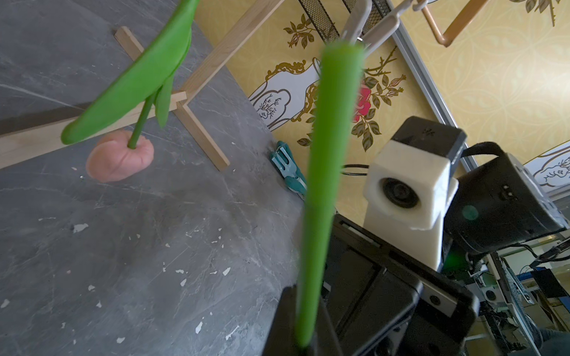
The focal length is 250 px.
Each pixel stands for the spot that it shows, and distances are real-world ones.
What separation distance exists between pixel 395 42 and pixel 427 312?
0.615m

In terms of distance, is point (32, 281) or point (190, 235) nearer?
point (32, 281)

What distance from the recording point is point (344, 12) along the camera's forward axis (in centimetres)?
58.5

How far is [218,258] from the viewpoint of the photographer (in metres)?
0.382

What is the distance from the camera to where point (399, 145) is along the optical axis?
0.412 feet

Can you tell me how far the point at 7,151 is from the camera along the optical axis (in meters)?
0.215

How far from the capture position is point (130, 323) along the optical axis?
266 mm

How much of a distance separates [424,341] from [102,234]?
0.312 m

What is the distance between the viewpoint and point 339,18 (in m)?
0.593

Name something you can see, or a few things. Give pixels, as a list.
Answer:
- pink flower (120,156)

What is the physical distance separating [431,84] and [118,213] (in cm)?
66.5

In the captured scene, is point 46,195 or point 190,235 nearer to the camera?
point 46,195

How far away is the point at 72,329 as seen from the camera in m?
0.233

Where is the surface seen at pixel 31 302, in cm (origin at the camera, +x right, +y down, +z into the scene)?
(-21.1, 9.6, 22.1)

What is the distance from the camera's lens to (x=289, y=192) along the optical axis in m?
0.635

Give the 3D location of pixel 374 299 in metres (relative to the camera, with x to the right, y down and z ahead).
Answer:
(0.051, 0.065, 0.142)

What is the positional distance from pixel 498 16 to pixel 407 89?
0.230 m

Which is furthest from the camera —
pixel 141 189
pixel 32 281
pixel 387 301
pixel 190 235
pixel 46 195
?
pixel 190 235
